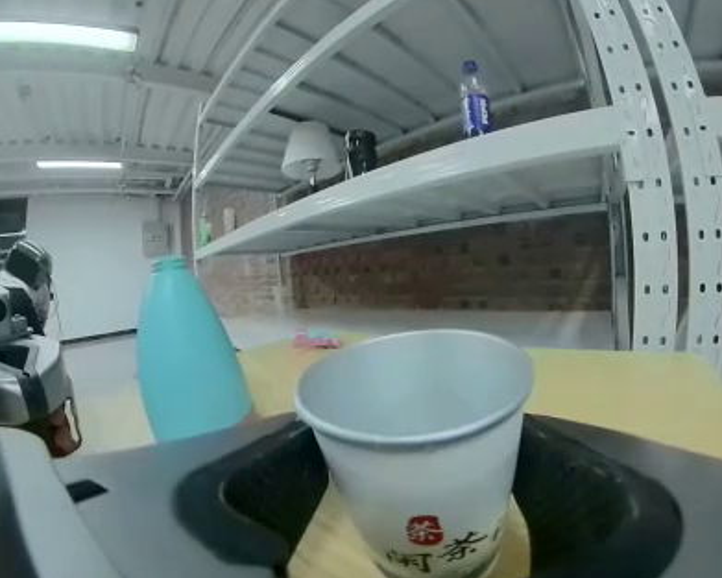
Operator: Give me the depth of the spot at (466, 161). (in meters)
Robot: 0.346 meters
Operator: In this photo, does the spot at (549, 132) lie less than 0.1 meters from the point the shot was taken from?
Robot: no
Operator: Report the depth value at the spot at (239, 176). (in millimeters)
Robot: 1490 millimeters
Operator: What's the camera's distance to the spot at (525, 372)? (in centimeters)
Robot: 6.8 centimeters
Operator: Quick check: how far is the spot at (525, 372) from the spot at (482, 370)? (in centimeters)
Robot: 2.2 centimeters
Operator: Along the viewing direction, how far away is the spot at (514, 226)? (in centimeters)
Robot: 87.9 centimeters
